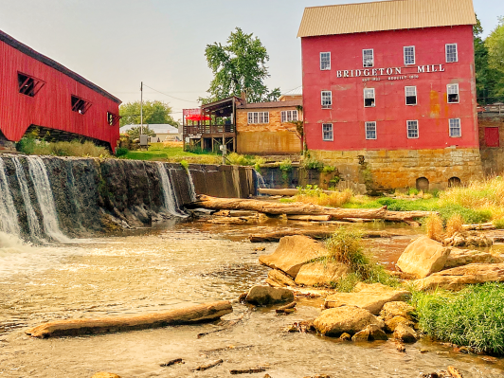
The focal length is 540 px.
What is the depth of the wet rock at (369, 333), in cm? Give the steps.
Edge pixels: (351, 337), (387, 336)
Physical span ~ 38.6 cm
Span in pixels = sqrt((387 - 351)**2 + (337 - 336)**2) = 36 px
Depth = focal length * physical span / span in pixels = 540 * 38.6 / 36 = 579.0 cm
